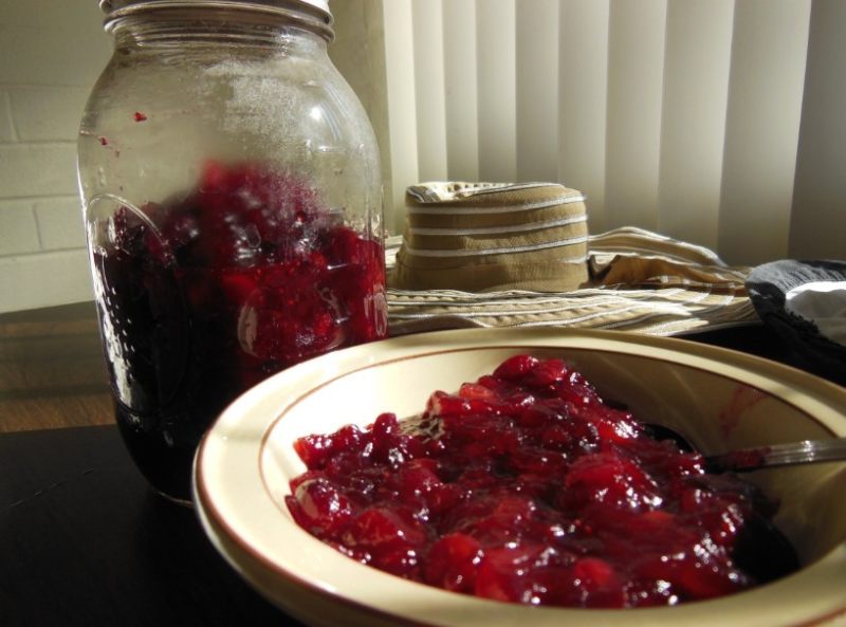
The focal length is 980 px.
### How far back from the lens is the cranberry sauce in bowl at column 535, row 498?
Roughly 25.9 cm

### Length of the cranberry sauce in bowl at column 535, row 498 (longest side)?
Roughly 13.0 cm

